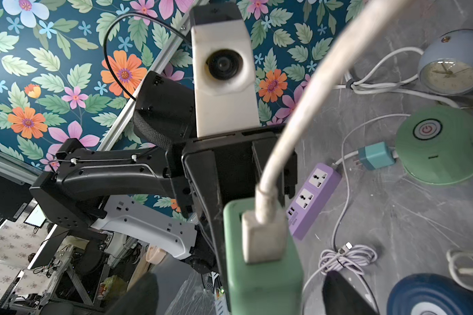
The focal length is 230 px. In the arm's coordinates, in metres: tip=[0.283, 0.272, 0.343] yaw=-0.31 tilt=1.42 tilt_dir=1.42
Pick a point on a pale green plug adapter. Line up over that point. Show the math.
Pale green plug adapter: pixel (265, 286)
Spot straight below the gripper: (235, 283)
Error right in the picture ≈ 0.014 m
Error up in the picture ≈ -0.005 m
Picture right, in the arm's axes = (cos(yaw), sin(yaw)) = (cos(-0.31), sin(-0.31)) = (0.952, -0.305)
Picture up, in the arm's axes = (-sin(yaw), cos(yaw)) = (0.305, 0.952)
Move = error right × picture right + error up × picture up = 0.014 × (0.952, -0.305) + (-0.005) × (0.305, 0.952) = (0.012, -0.009) m
Target = tip + move = (0.283, 0.272) + (0.012, -0.009) = (0.295, 0.263) m
Distance to move = √(0.012² + (-0.009)²) = 0.015 m
Lined up before the move (within 0.02 m)? 0.015 < 0.02, so yes
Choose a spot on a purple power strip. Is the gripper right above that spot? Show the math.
Purple power strip: pixel (319, 185)
Spot straight below the gripper: (235, 283)
Error right in the picture ≈ -0.056 m (measured parallel to the ground, though from here the point appears right of the landing spot)
Error up in the picture ≈ 0.284 m
Picture right, in the arm's axes = (cos(yaw), sin(yaw)) = (cos(-0.31), sin(-0.31)) = (0.952, -0.305)
Picture up, in the arm's axes = (-sin(yaw), cos(yaw)) = (0.305, 0.952)
Move = error right × picture right + error up × picture up = -0.056 × (0.952, -0.305) + 0.284 × (0.305, 0.952) = (0.033, 0.287) m
Target = tip + move = (0.283, 0.272) + (0.033, 0.287) = (0.316, 0.559) m
Distance to move = √(0.033² + 0.287²) = 0.289 m
Lined up (within 0.02 m)? 0.289 ≥ 0.02, so no
